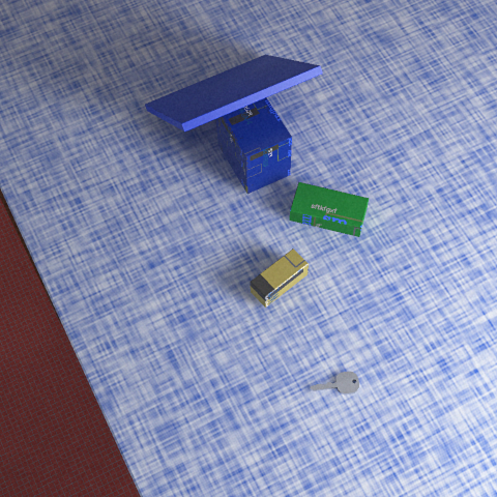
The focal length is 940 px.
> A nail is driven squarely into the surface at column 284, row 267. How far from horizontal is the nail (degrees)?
90
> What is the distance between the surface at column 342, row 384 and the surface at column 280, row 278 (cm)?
11.8
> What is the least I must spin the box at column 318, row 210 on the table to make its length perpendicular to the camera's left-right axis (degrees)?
72
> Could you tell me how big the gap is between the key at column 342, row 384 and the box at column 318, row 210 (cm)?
14.6
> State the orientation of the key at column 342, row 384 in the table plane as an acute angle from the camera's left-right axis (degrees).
8
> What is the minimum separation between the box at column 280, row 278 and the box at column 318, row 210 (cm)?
4.2
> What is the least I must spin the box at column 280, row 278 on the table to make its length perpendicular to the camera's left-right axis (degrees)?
51
